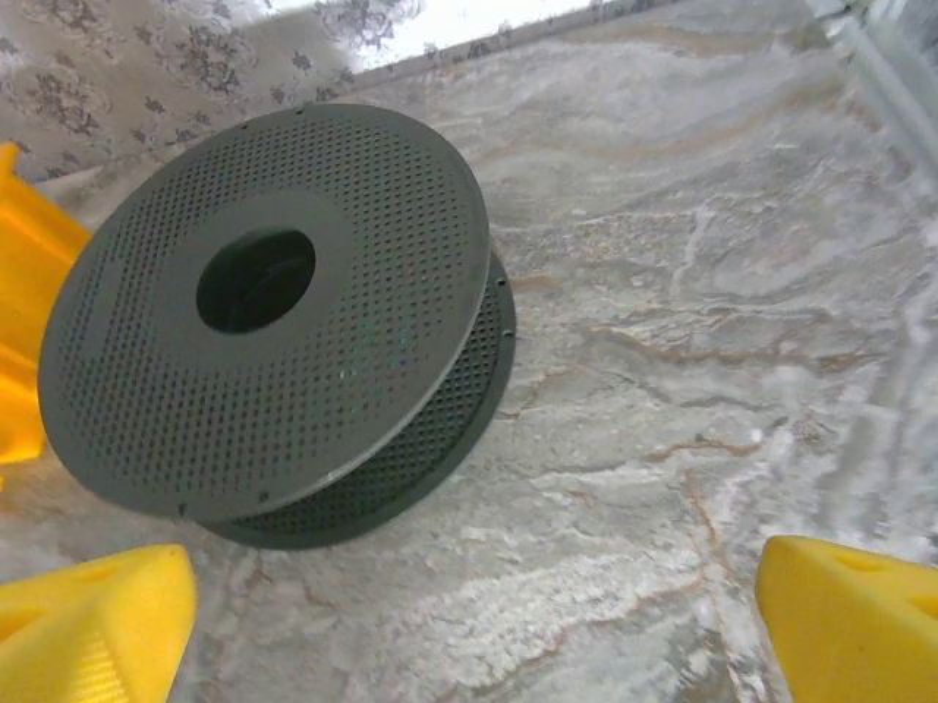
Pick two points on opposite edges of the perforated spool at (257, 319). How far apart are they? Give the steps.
Physical size ~ 19.3 cm
Opposite edges: (89, 488), (441, 137)
Size in pixels = sqrt((441 - 89)**2 + (488 - 137)**2) = 497 px
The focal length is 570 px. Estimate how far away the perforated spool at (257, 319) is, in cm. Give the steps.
Depth = focal length * physical size / size in pixels = 570 * 19.3 / 497 = 22.1 cm
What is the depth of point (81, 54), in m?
0.376
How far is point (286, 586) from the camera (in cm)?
24.0
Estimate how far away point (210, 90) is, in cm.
40.7
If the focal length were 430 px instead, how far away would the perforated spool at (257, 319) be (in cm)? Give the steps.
Depth = focal length * physical size / size in pixels = 430 * 19.3 / 497 = 16.7 cm
